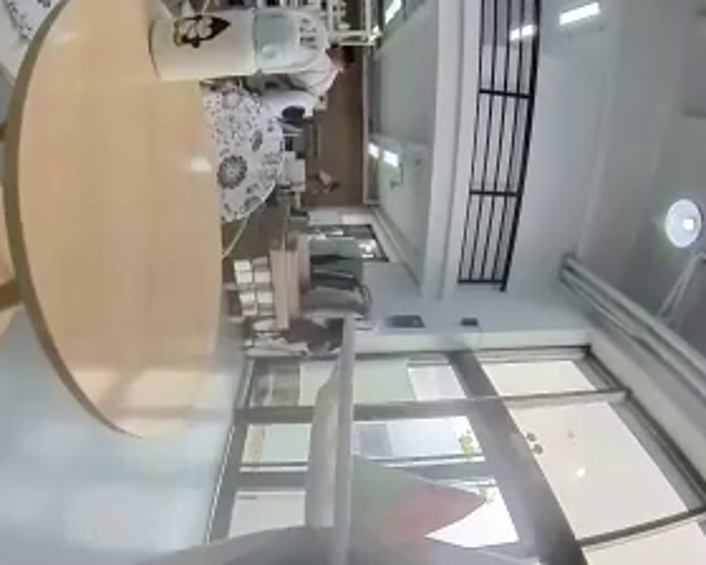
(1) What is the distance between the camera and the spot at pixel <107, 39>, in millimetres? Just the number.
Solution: 295
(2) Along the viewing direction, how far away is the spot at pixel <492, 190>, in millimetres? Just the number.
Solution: 4638
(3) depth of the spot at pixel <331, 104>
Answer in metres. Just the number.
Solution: 5.738
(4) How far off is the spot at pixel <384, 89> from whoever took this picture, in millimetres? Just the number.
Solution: 5560
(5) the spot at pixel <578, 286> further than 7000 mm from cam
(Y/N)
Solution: N
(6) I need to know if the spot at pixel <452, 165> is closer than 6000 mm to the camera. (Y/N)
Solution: Y
